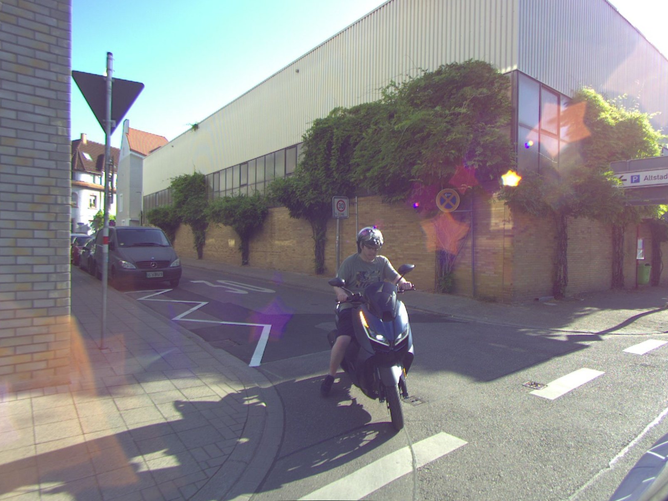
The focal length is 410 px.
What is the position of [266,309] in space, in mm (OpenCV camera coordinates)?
(-1454, 1213, 8868)

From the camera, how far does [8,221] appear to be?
3760mm

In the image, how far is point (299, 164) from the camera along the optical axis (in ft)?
50.6

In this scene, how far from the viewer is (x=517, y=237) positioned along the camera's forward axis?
1001 cm

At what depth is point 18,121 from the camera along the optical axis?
3.77 metres

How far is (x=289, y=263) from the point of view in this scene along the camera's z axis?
1808cm

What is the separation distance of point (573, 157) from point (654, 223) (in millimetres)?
6807

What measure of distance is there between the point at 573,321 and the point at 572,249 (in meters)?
4.20

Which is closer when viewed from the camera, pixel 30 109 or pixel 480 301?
pixel 30 109

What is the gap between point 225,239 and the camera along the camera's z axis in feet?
77.3

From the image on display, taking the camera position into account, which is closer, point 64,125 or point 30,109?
point 30,109

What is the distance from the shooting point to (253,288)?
1244cm

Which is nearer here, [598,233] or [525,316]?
[525,316]

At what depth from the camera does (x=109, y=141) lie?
526cm

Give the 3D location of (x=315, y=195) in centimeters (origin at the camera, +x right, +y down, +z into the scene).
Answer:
(-69, -190, 1473)

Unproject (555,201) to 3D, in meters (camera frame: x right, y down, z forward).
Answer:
(5.30, -1.13, 10.04)

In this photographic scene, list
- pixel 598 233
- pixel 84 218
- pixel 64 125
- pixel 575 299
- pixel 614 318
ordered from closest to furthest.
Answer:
pixel 64 125 → pixel 614 318 → pixel 575 299 → pixel 598 233 → pixel 84 218

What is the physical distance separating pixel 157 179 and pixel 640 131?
3289 centimetres

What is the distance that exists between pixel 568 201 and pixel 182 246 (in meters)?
25.3

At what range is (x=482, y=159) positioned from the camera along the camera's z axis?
9.84 meters

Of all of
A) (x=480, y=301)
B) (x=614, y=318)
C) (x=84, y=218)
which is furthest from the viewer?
(x=84, y=218)

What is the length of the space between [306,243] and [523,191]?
912 cm

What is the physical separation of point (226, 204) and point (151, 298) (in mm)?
9739
